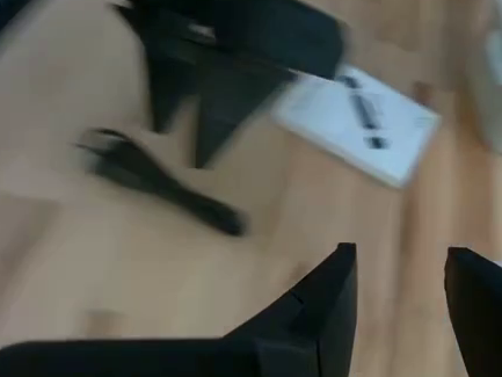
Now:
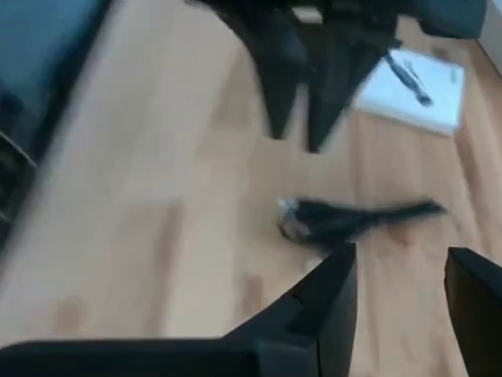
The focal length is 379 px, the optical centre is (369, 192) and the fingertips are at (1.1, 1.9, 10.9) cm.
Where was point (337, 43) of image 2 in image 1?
[225, 68]
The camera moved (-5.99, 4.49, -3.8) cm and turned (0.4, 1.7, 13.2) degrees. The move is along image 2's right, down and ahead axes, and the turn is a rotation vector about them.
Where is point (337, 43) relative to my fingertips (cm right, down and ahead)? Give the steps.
Match in image 1: (225, 68)
Lens distortion: small
Without the rotation = (225, 68) rotated by (-0.4, -1.7, -13.2) degrees = (188, 107)
Disparity in x = 188 - 337 = -149 px
Pixels from centre = 188 - 369 = -181 px
Depth = (focal length * move right - pixels from centre * move ahead) / disparity = (379 * (-5.99) - (-181) * (-3.8)) / (-149) = (-2270.21 - 687.8) / (-149) = -2958.01 / (-149) = 19.9 cm
Right of the camera = (x - centre x) * depth / focal length = (337 - 369) * 19.9 / 379 = -1.7 cm
Down from the camera = (y - centre y) * depth / focal length = (43 - 192) * 19.9 / 379 = -7.8 cm
Offset = (right, down, depth) - fingertips = (-1.7, -7.8, 19.9) - (1.1, 1.9, 10.9) = (-2.8, -9.7, 9.0) cm
Between the fingers? no
